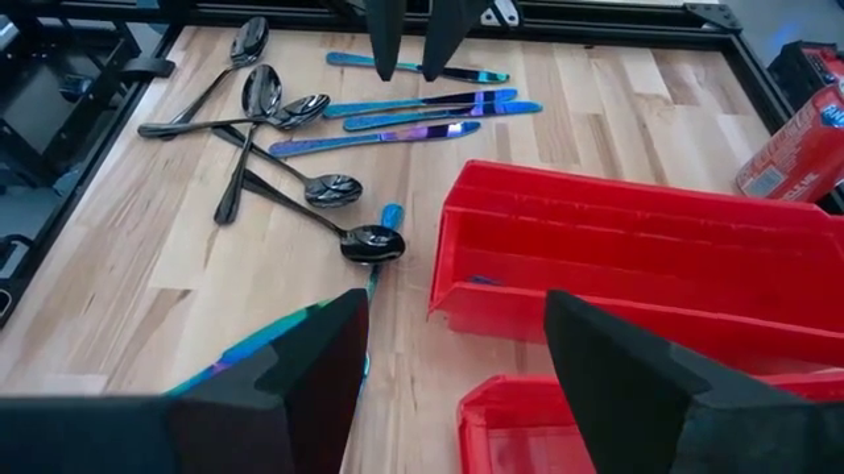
1. how much do we shift the wrist sideways to center the fingers on the teal knife at [367, 123]
69 mm to the left
2. Please tell me how far I should go up or down in the gripper frame to center on the teal knife at [367, 123].
5 mm up
3. Measured only along the gripper's pointing direction, how far away from the fingertips is the teal knife at [367, 123]?
About 389 mm
